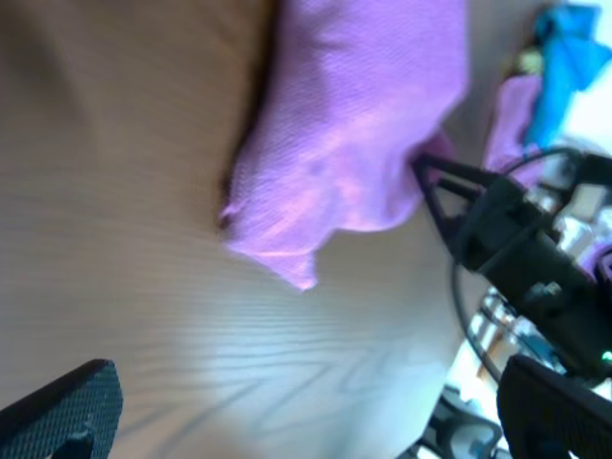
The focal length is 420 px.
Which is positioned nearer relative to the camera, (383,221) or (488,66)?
(383,221)

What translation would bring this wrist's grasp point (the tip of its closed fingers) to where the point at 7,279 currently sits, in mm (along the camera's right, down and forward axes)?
(-108, -15, 55)

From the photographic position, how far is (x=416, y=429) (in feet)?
2.98

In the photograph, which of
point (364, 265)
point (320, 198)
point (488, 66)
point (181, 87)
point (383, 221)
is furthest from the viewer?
point (488, 66)

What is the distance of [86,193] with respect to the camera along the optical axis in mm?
162

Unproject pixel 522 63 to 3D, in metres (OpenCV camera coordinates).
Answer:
(0.266, -0.205, 0.508)

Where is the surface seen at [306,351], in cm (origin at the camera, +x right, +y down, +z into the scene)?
(0.1, 10.6, 35.9)

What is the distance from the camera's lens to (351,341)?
1.409 ft

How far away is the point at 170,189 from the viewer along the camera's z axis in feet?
0.63

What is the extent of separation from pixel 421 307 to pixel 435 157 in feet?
1.05

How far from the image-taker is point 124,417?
218mm

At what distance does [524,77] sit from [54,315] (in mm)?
537

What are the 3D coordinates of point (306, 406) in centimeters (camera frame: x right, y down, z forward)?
(0.1, 17.2, 40.2)

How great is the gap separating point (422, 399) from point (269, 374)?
2.044ft

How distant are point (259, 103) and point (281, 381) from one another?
0.23 meters

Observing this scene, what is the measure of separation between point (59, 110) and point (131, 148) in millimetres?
31

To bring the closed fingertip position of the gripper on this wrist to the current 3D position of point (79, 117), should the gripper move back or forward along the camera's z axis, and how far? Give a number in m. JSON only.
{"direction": "forward", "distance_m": 0.055}

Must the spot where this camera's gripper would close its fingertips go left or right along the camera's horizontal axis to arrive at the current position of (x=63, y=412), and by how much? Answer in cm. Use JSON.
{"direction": "left", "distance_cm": 4.3}

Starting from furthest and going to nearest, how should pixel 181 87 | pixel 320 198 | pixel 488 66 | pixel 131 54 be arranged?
pixel 488 66, pixel 320 198, pixel 181 87, pixel 131 54

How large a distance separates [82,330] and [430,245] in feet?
1.40

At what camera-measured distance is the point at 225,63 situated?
0.19m

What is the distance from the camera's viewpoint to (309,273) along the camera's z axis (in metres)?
0.25

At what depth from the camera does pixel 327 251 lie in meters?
0.32

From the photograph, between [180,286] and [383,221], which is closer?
[180,286]

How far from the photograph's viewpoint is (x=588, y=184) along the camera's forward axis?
33.3cm

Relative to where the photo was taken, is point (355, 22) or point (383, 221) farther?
point (383, 221)

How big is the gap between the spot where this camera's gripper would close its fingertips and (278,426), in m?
0.31
